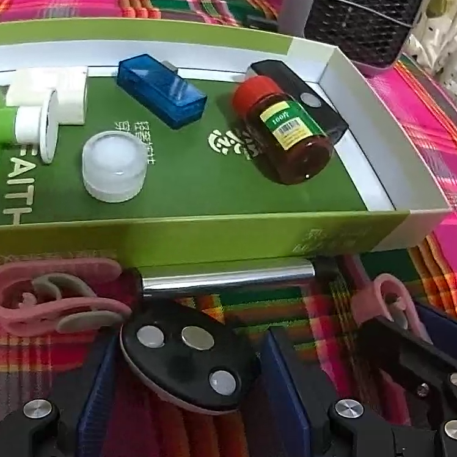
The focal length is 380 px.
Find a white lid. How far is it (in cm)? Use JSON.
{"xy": [113, 166], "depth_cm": 14.5}
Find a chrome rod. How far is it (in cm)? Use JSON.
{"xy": [226, 279], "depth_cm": 14.1}
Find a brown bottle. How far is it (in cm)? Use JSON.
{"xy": [287, 135], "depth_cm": 16.3}
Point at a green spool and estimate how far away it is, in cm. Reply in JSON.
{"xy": [6, 126], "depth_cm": 14.0}
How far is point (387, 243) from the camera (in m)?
0.165
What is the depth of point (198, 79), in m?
0.219
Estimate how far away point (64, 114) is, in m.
0.166
